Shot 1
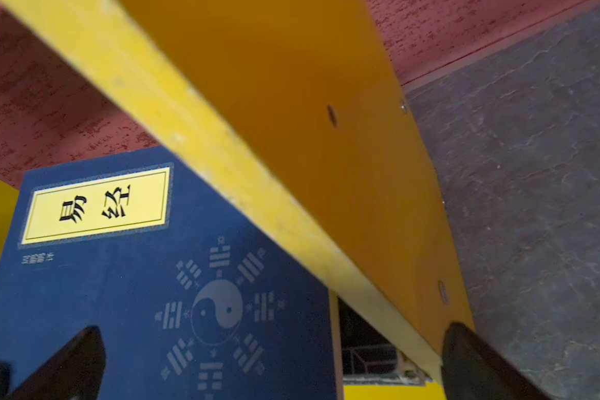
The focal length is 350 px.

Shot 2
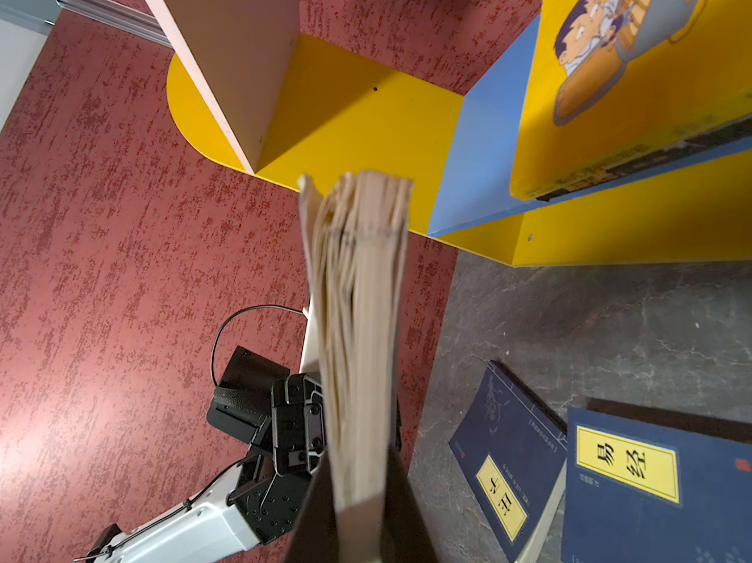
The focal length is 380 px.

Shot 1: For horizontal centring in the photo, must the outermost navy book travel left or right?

Right

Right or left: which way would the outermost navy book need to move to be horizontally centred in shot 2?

Left

